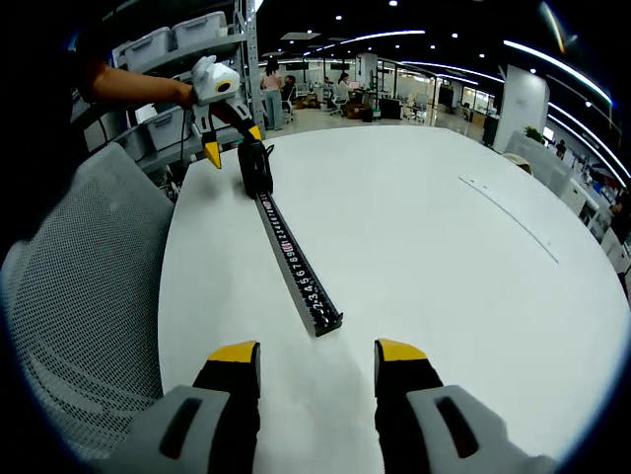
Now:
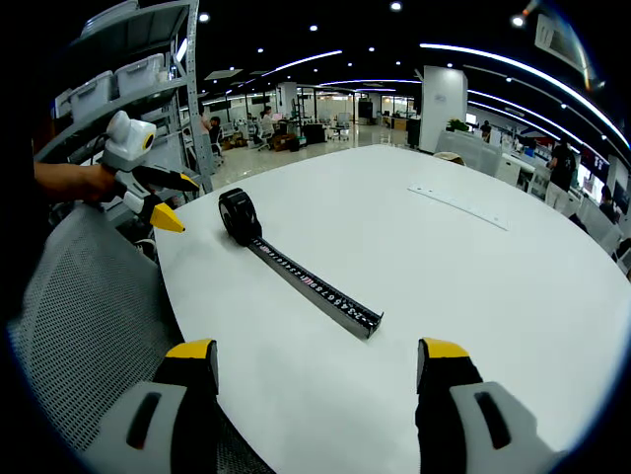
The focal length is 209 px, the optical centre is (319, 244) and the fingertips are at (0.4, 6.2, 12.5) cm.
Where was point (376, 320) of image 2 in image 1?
[334, 318]
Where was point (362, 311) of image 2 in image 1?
[324, 301]
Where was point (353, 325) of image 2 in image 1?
[307, 316]
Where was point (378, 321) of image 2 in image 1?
[335, 321]
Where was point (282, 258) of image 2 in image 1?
[278, 217]
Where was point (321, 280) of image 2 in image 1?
[301, 251]
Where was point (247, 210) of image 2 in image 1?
[257, 162]
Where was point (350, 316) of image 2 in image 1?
[307, 303]
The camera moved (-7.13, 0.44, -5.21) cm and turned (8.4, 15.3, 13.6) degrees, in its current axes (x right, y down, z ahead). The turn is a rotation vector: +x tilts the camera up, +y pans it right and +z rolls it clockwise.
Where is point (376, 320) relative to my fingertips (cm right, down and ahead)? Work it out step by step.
Match in image 1: (334, 318)
Lens distortion: small
Without the rotation = (334, 318) rotated by (-8.4, -15.3, -13.6) degrees = (299, 356)
Parallax in x = 299 - 376 = -77 px
Pixels from centre = 299 - 319 = -20 px
Depth = (focal length * move right - pixels from centre * move ahead) / parallax = (209 * (-7.13) - (-20) * (-5.21)) / (-77) = (-1490.17 - 104.2) / (-77) = -1594.37 / (-77) = 20.7 cm
Right of the camera ≈ 6.1 cm
Down from the camera ≈ 8.1 cm
From the fingertips = (right, down, depth) - fingertips = (6.1, 8.1, 20.7) - (0.4, 6.2, 12.5) = (5.7, 1.9, 8.2) cm
Between the fingers? no
